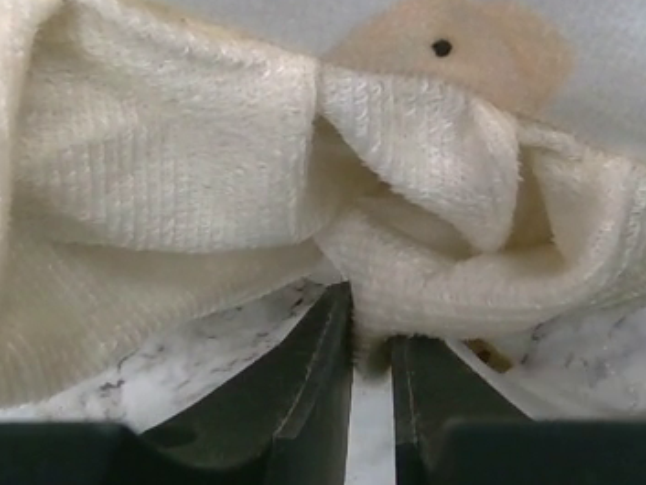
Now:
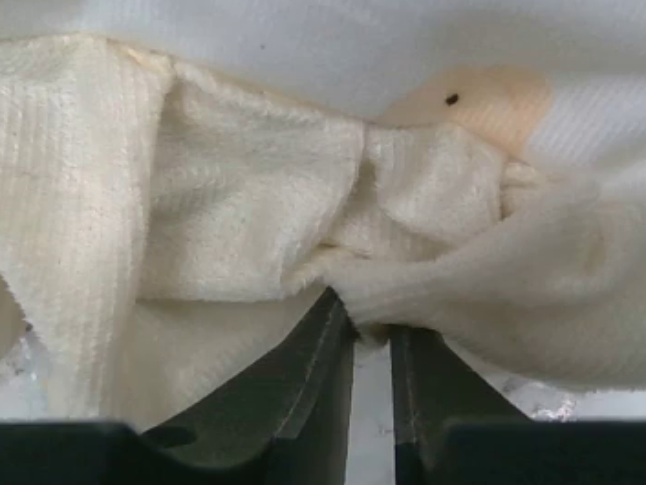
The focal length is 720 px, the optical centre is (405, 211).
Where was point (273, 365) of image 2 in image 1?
on the gripper
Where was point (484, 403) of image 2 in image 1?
on the gripper
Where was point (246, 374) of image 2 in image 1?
on the gripper
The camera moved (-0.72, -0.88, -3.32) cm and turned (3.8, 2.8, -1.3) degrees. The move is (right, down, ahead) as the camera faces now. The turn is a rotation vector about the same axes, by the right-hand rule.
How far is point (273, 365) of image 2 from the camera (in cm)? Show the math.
Same point in image 1: it moves with the camera, so can't triangulate
Depth ≈ 10.0 cm
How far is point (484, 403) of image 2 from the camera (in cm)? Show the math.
Same point in image 1: it moves with the camera, so can't triangulate
Depth ≈ 8.6 cm
